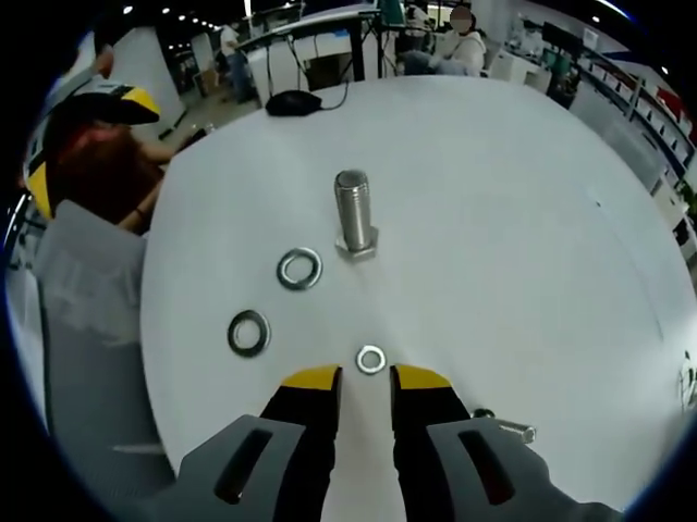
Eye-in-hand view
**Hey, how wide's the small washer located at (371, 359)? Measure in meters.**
0.019m

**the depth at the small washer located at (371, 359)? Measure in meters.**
0.136m

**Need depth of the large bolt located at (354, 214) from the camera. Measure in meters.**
0.134m

